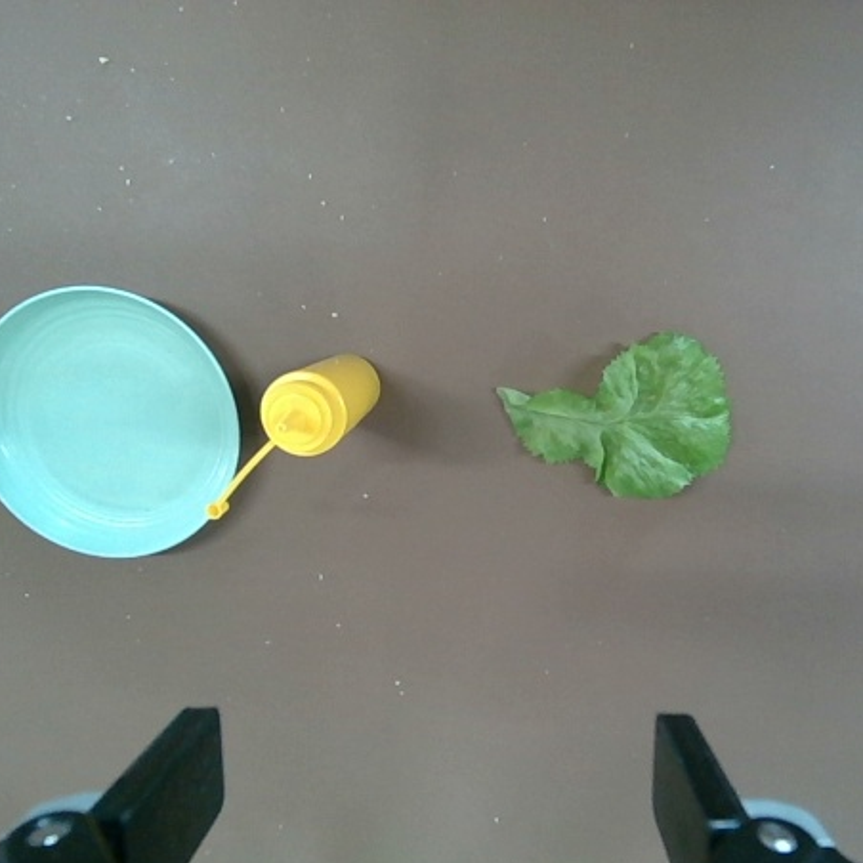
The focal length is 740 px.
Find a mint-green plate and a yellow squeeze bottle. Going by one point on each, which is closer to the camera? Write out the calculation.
Mint-green plate: at (100, 411), depth ~ 54.5 cm
Yellow squeeze bottle: at (312, 405), depth ~ 39.4 cm
Comparison: 39.4 < 54.5
Closer to the camera: yellow squeeze bottle
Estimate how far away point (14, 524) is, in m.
0.572
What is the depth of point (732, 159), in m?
0.504
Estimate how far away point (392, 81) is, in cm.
49.6
